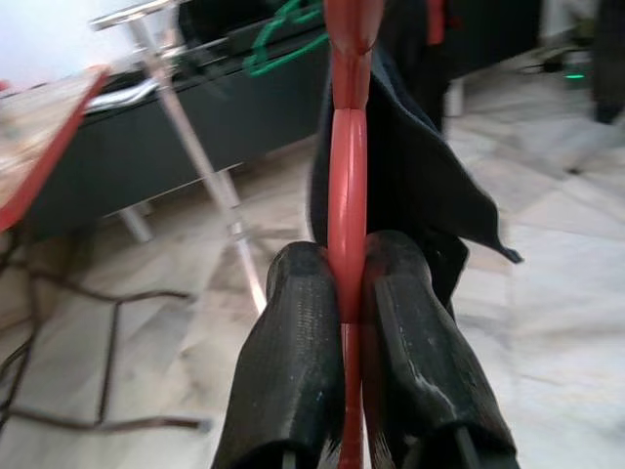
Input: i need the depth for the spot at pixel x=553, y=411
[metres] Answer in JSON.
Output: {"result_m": 0.77}
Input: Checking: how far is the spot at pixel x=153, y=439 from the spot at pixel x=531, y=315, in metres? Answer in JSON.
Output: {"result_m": 0.90}
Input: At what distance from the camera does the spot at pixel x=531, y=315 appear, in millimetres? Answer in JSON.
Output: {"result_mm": 907}
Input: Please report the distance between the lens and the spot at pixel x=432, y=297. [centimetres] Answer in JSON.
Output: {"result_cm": 7}
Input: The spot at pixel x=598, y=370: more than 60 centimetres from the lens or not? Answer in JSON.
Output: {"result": true}
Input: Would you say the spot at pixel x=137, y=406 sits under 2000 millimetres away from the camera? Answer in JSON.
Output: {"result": true}
